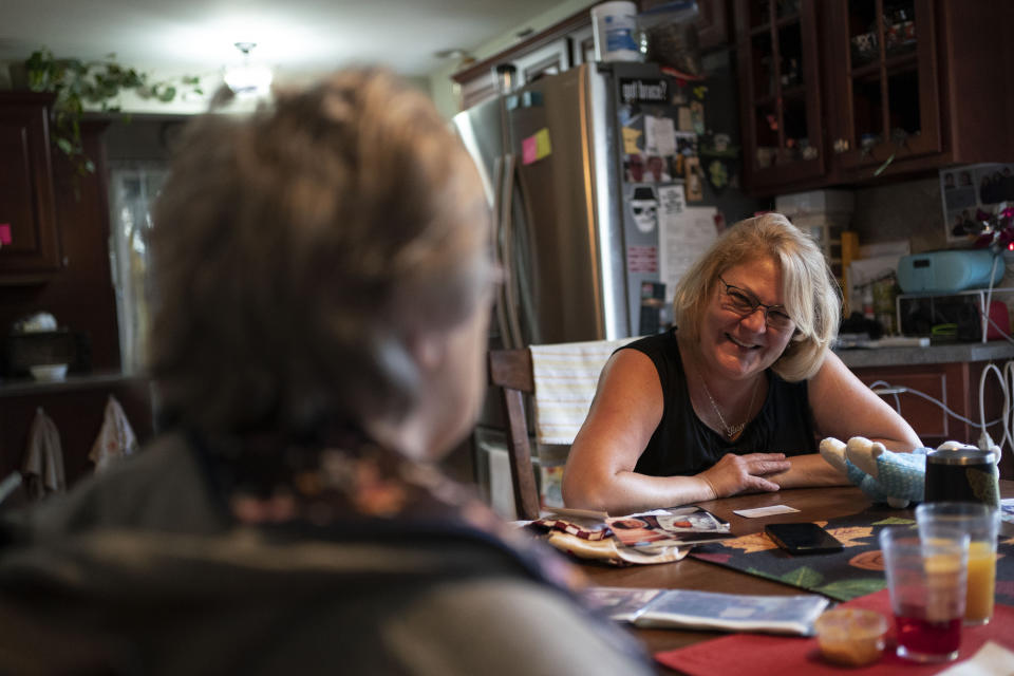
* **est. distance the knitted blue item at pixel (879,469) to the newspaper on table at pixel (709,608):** 0.50 m
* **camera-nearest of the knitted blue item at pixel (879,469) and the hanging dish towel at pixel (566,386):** the knitted blue item
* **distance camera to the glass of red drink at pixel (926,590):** 1.31 m
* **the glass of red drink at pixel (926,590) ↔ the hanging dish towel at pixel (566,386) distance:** 1.17 m
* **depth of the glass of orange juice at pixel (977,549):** 1.37 m
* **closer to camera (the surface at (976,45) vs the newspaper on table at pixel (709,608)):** the newspaper on table at pixel (709,608)
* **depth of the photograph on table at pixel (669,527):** 1.74 m
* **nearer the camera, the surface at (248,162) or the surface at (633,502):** the surface at (248,162)
